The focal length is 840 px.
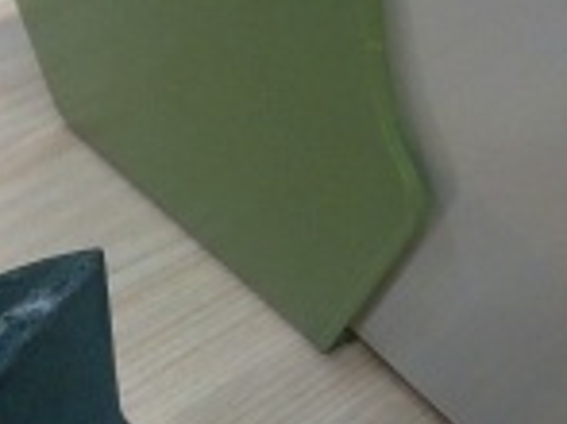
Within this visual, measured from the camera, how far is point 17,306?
0.09 metres

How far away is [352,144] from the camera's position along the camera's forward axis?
13.1 cm

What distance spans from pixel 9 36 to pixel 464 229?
0.22 meters

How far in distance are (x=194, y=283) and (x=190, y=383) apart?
0.096ft

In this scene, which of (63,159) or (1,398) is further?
(63,159)

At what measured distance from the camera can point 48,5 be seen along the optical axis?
213 millimetres

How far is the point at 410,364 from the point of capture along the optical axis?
0.17 meters

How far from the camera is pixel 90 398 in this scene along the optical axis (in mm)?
93

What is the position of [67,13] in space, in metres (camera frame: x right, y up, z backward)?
(-0.048, 0.045, -0.204)

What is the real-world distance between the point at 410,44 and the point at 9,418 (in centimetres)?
6.8

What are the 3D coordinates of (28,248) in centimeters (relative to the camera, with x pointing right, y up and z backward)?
(-6.4, -1.0, -22.4)

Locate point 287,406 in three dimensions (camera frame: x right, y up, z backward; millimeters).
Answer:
(1, -42, -181)

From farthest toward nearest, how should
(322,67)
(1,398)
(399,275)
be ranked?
(399,275)
(322,67)
(1,398)

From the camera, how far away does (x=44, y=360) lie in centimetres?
8.5

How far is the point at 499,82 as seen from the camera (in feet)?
0.30

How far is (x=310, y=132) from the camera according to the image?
14.0 cm

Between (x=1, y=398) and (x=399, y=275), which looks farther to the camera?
(x=399, y=275)

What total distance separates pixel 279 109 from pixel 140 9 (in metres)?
0.04

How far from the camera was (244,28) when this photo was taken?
0.14 meters

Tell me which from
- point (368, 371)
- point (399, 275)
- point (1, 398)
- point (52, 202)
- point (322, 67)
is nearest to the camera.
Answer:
point (1, 398)

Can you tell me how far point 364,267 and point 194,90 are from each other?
5.0cm

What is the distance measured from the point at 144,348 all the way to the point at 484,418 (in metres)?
0.08
